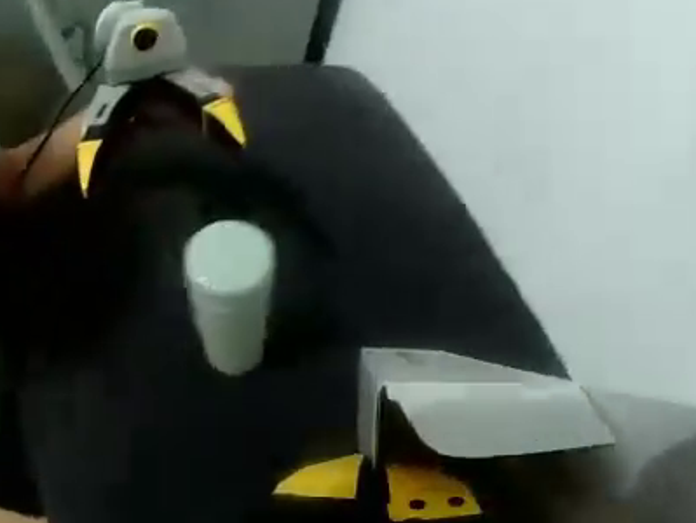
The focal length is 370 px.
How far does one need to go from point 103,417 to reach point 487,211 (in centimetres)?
59.6

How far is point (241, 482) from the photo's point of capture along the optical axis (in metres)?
0.290

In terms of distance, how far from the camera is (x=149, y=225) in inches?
16.71

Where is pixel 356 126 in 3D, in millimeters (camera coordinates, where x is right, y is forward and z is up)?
(13, 659, 253)

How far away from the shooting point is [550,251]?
0.466m

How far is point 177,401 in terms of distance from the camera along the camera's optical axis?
31.8cm

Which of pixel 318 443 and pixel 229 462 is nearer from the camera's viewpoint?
pixel 229 462

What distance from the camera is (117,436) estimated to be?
0.279 metres

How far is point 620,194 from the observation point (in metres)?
0.350

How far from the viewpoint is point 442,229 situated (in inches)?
21.75

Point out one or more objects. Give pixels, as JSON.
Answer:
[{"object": "white box", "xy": [477, 407]}]

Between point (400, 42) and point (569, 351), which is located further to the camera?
point (400, 42)

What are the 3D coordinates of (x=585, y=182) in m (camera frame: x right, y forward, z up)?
(0.298, 0.392, 0.107)

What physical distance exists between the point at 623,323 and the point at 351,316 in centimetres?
34.9

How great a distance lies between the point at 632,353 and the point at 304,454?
0.415m

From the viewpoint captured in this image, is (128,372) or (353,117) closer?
(128,372)

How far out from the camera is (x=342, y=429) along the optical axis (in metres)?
0.343

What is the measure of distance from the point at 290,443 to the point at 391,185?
412mm
